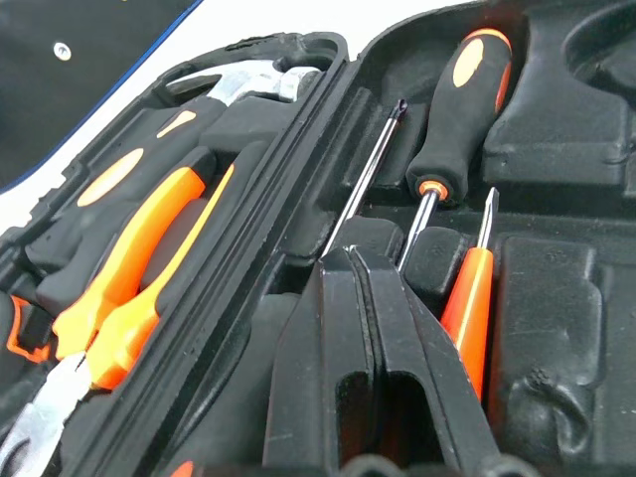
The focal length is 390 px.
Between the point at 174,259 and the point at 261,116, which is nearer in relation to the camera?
the point at 174,259

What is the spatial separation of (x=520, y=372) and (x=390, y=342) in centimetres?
3.4

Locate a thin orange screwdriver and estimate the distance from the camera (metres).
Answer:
[468, 303], 0.090 metres

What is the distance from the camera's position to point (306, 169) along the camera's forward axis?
0.447 feet

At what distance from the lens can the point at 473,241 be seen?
0.397ft

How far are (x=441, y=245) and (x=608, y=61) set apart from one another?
3.68 inches

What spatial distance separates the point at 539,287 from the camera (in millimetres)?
87

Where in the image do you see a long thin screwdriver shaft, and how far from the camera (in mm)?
(374, 169), 140 mm

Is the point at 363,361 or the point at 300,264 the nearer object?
the point at 363,361

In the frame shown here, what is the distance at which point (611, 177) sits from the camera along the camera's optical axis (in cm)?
10.3

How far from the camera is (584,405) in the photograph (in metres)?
0.07

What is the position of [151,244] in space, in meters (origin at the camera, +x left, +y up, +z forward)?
(0.065, -0.002, 0.155)

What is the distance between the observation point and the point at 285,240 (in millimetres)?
126

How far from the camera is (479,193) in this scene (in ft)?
0.41

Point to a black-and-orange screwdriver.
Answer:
(458, 96)

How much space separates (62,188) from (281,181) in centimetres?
13.4

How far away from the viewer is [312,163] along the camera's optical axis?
5.46 inches

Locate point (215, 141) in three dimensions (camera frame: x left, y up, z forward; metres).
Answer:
(0.047, 0.045, 0.180)

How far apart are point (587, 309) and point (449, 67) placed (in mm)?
105

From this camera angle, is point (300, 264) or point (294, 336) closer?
point (294, 336)
